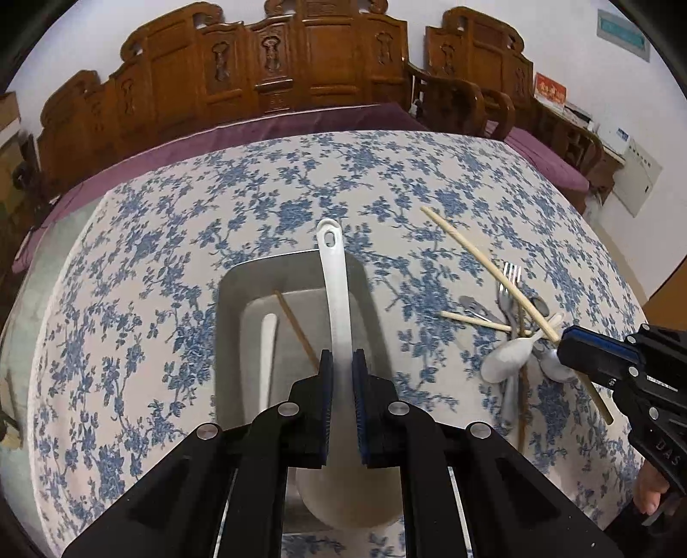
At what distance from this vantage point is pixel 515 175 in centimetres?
44.1

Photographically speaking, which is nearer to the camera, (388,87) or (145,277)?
(145,277)

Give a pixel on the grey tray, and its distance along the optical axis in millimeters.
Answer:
[228,309], 212 millimeters

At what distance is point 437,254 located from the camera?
11.63 inches

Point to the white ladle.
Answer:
(337,301)

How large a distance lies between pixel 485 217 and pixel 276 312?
1.053ft

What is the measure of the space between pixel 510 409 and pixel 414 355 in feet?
0.367

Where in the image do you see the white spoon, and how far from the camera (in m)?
(267, 356), 0.218 m

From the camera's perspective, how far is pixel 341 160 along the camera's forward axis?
422mm

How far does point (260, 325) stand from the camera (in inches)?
9.42

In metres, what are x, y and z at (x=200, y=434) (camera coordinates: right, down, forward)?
(-0.044, 0.043, 0.064)

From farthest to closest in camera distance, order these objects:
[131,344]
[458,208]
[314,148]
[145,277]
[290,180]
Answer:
[314,148], [290,180], [458,208], [145,277], [131,344]

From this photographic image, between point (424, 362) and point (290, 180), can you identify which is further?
point (290, 180)

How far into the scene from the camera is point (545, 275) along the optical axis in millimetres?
284

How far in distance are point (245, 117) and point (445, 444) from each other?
1.233 metres

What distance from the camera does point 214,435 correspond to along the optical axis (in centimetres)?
6.4

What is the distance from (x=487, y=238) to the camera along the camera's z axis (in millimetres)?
318

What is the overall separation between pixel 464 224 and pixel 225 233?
32.4 centimetres

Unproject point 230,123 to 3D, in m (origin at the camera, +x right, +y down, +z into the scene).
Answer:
(-0.472, -0.705, 0.869)

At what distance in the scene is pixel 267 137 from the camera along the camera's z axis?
2.438 ft
